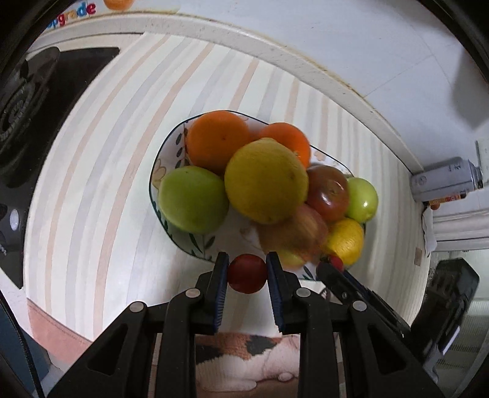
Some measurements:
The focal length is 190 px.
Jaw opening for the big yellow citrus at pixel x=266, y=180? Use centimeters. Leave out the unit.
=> 5.7
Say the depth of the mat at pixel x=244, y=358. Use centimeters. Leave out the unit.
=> 18.2
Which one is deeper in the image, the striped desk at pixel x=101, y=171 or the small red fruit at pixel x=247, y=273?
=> striped desk
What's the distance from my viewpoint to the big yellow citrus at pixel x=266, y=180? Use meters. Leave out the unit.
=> 0.114
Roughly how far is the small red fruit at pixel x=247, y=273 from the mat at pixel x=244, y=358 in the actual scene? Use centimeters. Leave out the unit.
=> 17.2
